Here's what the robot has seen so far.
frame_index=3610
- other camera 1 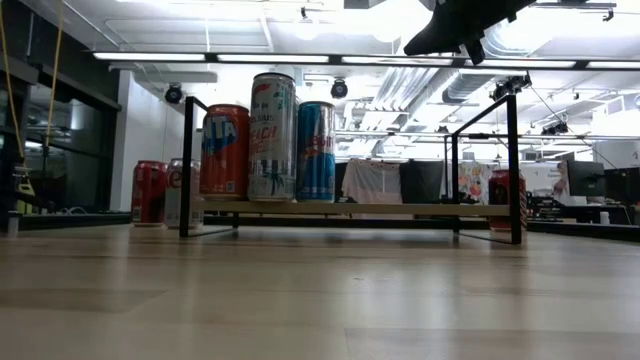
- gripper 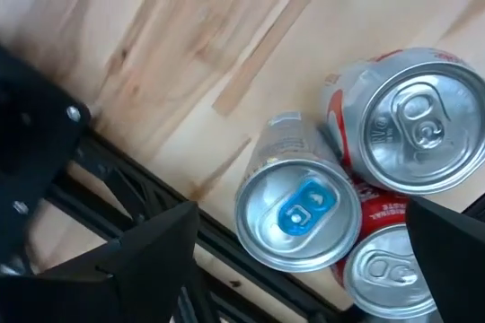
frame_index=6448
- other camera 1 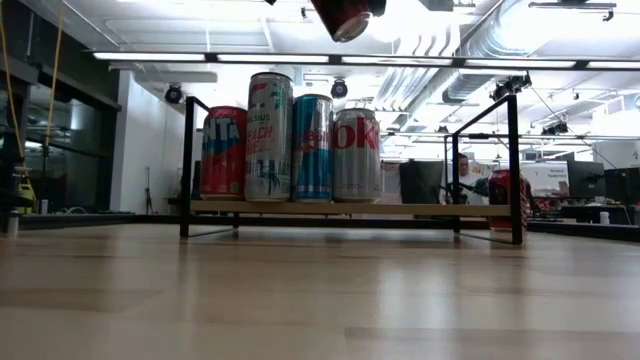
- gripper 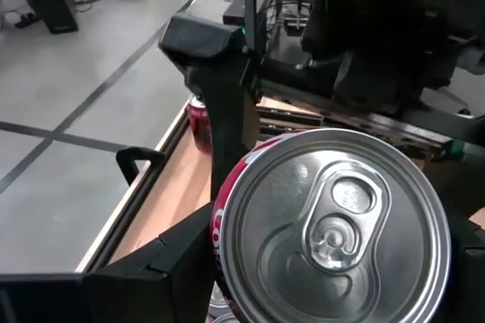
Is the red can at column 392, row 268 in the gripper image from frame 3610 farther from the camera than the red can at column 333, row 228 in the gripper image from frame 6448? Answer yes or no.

yes

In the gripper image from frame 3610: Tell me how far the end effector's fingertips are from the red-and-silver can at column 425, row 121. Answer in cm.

6.5

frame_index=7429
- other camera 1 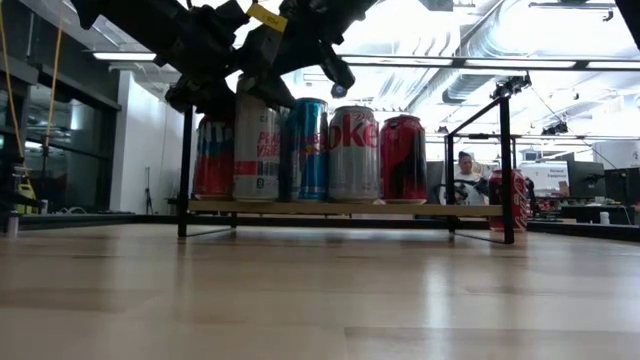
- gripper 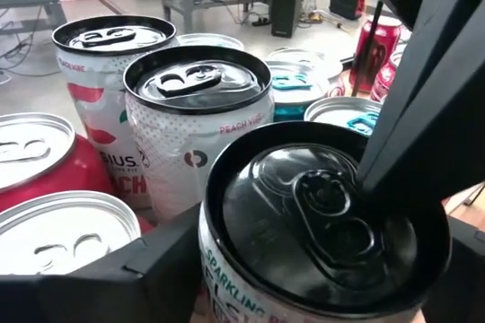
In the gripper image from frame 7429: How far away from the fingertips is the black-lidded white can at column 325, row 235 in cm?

4.1

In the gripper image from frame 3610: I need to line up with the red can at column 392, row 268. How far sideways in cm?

right: 4.9

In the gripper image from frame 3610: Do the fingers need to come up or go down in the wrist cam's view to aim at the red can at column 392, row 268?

down

